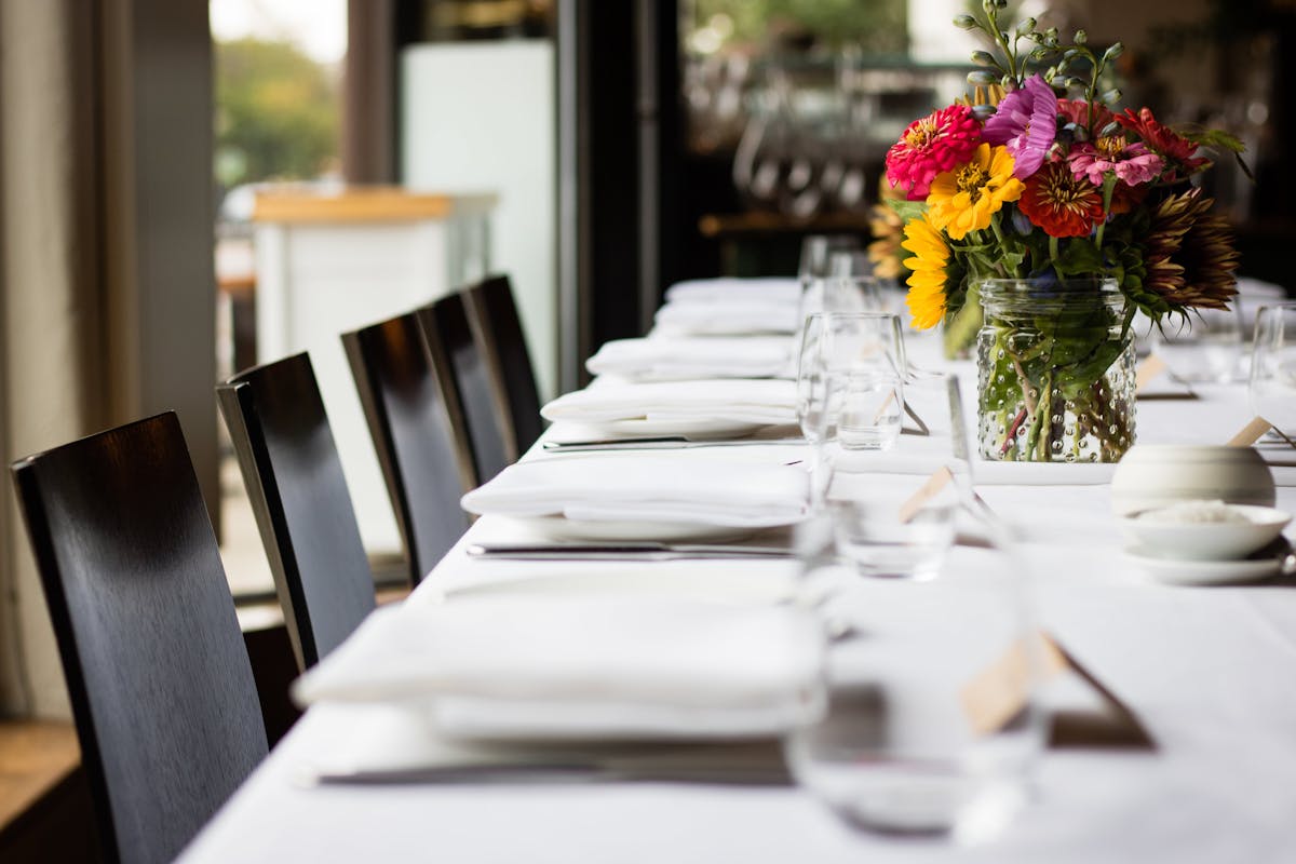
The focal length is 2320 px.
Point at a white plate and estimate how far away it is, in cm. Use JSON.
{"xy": [631, 531], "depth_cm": 144.4}
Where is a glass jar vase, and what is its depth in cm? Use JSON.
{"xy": [1054, 370], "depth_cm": 171.3}
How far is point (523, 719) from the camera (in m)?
1.063
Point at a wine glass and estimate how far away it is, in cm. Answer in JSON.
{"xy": [921, 656], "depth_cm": 99.1}
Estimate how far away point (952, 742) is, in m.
0.975
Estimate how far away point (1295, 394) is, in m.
1.737
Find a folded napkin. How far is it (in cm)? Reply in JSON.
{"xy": [581, 667], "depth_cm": 104.9}
